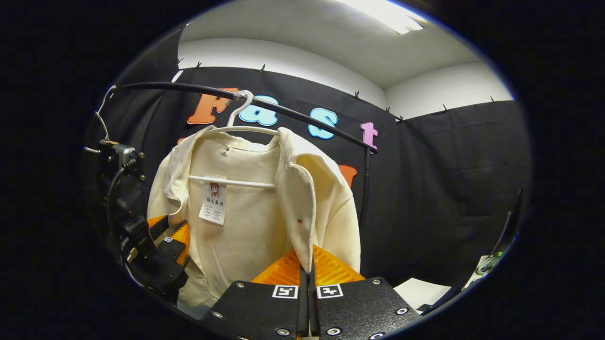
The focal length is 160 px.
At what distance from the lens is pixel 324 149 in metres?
0.932

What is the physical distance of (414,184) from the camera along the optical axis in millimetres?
1017

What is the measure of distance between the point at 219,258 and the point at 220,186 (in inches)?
5.68

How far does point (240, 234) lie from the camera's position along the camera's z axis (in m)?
0.209

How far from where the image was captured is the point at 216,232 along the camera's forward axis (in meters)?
0.207

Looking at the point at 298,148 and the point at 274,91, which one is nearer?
the point at 298,148

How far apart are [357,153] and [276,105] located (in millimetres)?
866

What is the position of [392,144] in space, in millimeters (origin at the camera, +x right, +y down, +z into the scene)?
(806, -303, 1180)

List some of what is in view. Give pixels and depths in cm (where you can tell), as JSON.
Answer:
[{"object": "upright post", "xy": [367, 184], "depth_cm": 46.0}, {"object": "rail", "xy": [302, 113]}]

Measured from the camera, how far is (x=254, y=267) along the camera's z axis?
19.1 cm

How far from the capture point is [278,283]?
3.07 inches

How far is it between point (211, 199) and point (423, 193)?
4.357ft

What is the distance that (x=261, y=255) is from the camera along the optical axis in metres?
0.201

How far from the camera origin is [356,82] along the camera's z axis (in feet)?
6.711

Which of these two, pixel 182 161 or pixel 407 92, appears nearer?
pixel 182 161

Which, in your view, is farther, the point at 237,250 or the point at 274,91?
the point at 274,91

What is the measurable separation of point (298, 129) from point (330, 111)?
0.288 meters

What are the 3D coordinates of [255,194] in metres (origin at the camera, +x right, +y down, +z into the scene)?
(-0.075, 0.038, 0.226)
